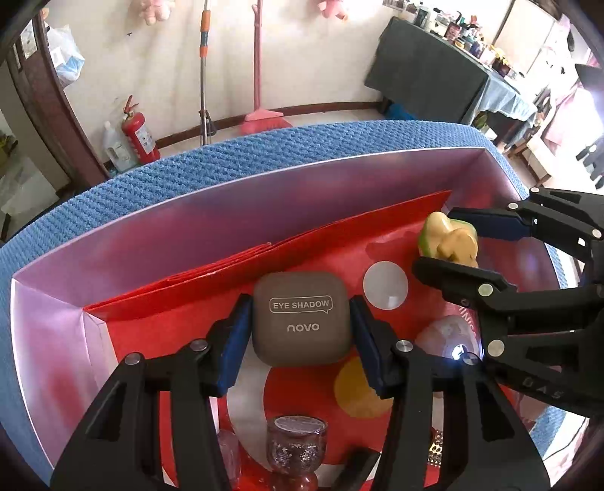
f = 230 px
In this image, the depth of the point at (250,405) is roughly 0.10 meters.
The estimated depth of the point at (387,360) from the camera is 0.07 meters.
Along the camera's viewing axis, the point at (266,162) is 0.18 meters out.
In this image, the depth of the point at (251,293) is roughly 0.13 meters.
